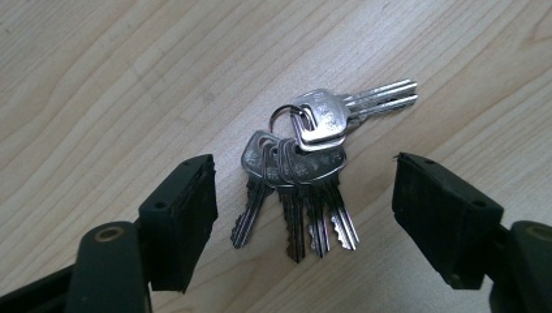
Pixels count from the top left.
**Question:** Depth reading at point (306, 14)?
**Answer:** The depth is 12.3 cm.

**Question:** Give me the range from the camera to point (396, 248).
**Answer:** Maybe 11.6 cm.

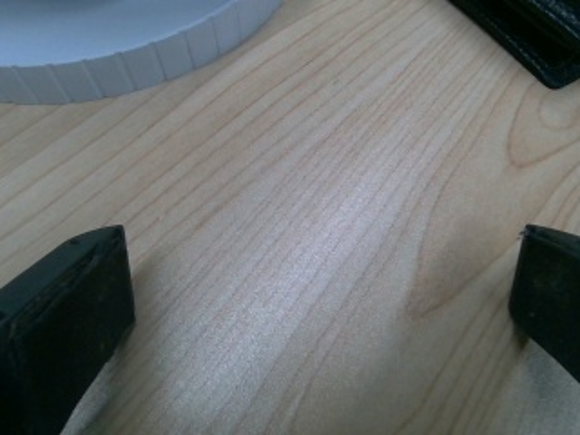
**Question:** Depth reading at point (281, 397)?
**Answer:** The depth is 8.7 cm.

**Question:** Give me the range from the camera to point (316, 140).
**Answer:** Maybe 11.9 cm.

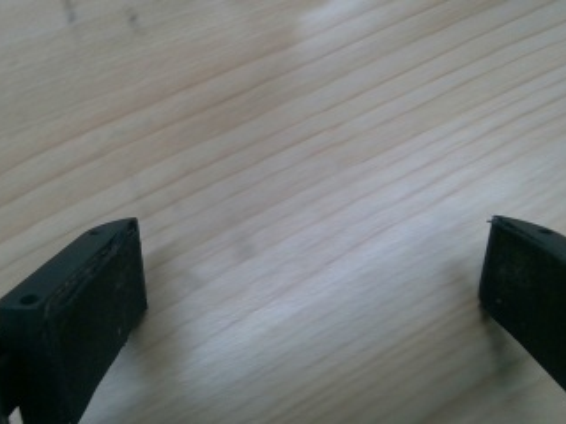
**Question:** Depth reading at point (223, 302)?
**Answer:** The depth is 9.9 cm.

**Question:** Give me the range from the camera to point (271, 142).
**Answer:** Maybe 12.0 cm.

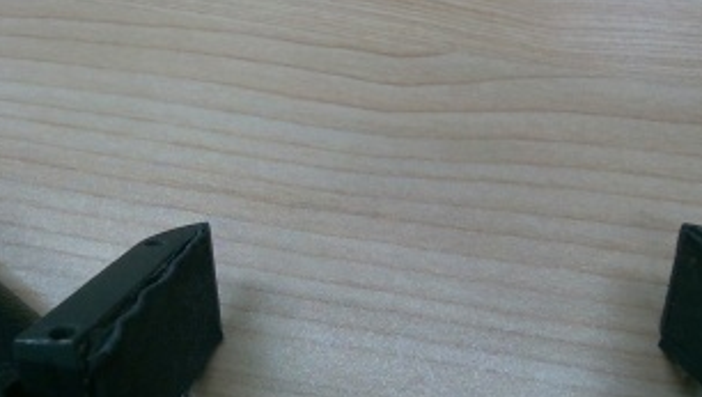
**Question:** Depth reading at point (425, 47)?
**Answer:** The depth is 13.2 cm.

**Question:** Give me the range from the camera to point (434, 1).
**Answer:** Maybe 14.0 cm.

